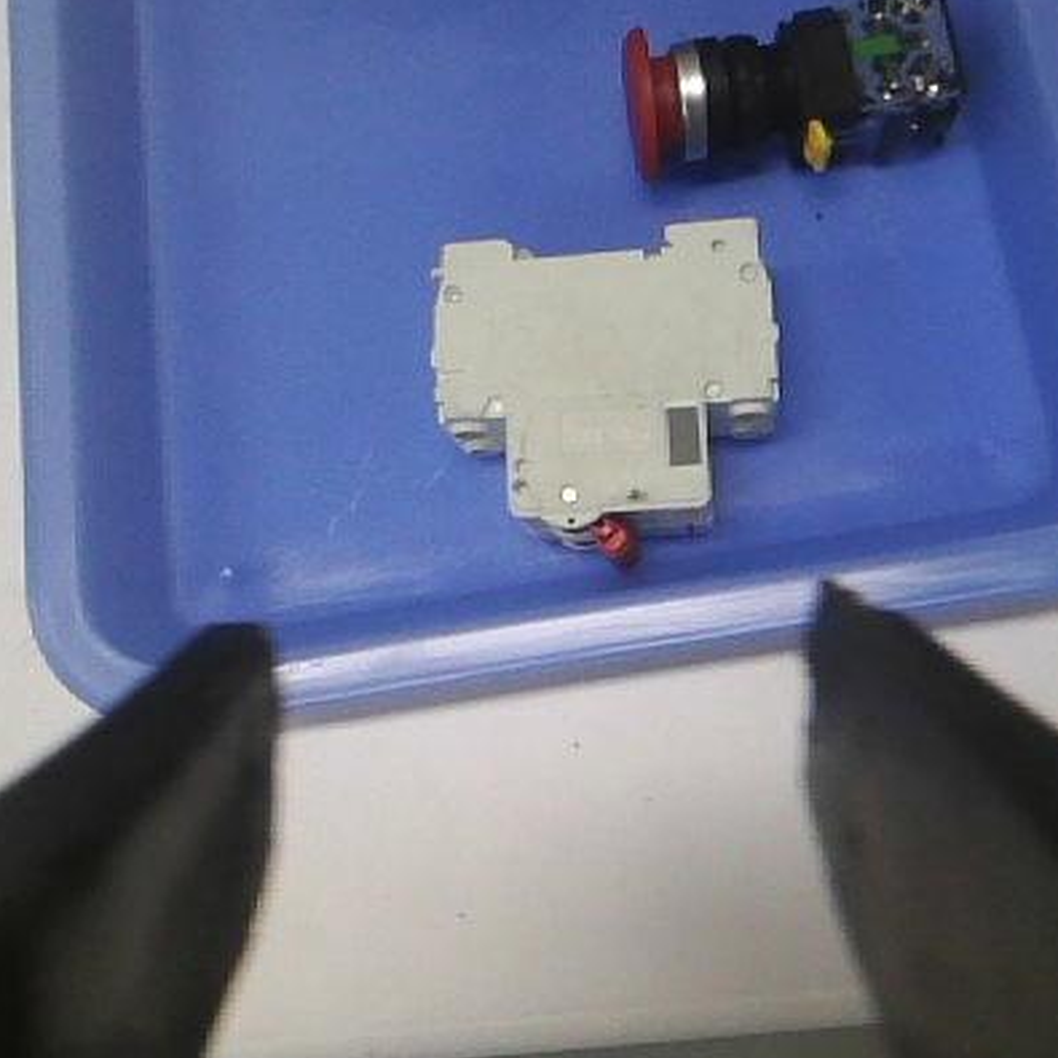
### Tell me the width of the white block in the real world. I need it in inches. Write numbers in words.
Three inches.

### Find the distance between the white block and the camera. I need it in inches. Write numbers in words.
Eleven inches.

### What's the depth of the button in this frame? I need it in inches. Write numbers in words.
Twelve inches.

